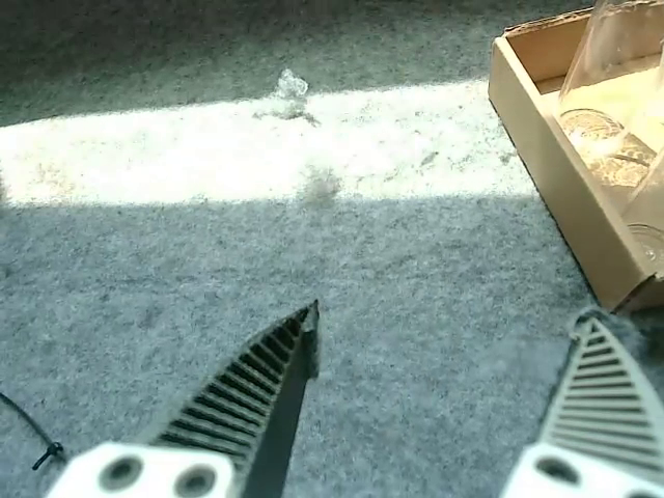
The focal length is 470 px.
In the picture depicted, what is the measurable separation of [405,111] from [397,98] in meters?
0.013

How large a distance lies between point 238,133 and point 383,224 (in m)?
0.117

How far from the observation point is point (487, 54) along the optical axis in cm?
30.4

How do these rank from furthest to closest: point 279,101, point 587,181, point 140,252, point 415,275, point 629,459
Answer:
1. point 279,101
2. point 140,252
3. point 415,275
4. point 587,181
5. point 629,459

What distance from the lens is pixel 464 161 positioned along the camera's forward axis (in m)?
0.265

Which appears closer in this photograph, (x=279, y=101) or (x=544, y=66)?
(x=544, y=66)

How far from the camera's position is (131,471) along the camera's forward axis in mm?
75

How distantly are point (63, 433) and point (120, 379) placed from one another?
0.034 metres

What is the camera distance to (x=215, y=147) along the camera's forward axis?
29.8cm

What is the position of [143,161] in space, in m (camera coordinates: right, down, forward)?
(-0.120, -0.056, 0.300)

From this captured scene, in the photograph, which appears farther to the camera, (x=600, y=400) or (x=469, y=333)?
(x=469, y=333)

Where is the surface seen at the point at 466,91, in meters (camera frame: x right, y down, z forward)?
(0.084, -0.097, 0.291)

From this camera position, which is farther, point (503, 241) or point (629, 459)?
point (503, 241)

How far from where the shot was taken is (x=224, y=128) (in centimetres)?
30.5

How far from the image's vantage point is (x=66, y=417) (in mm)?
226

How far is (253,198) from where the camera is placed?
0.898ft

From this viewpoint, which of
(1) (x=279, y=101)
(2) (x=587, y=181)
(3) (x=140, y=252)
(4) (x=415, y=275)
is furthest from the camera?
(1) (x=279, y=101)

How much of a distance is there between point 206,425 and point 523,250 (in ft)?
0.628

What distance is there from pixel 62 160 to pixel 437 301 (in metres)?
0.258

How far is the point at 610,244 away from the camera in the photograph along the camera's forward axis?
194mm

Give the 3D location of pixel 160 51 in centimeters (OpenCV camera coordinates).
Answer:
(-12.8, -14.8, 35.2)

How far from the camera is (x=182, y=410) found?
9.2cm

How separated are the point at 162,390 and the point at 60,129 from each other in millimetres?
210
